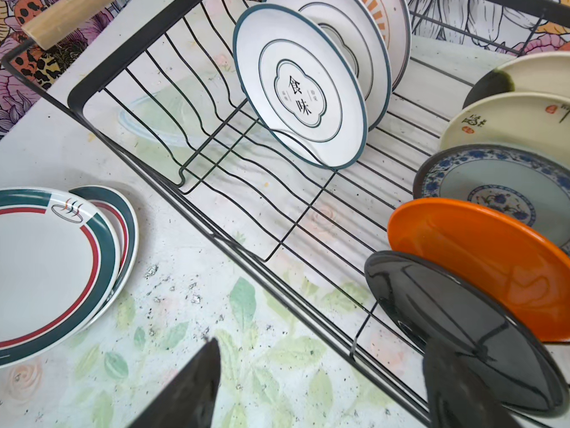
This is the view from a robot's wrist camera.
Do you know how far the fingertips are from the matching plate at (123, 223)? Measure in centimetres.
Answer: 36.8 cm
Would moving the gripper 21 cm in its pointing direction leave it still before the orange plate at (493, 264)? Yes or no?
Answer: no
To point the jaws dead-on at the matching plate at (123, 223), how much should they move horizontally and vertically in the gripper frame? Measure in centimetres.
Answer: left 24.9 cm and down 10.7 cm
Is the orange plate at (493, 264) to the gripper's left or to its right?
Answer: right
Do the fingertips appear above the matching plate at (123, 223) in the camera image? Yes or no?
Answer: no
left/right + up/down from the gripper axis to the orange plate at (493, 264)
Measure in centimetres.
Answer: right 12.7 cm and down 5.0 cm
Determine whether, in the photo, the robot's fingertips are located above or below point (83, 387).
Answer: above
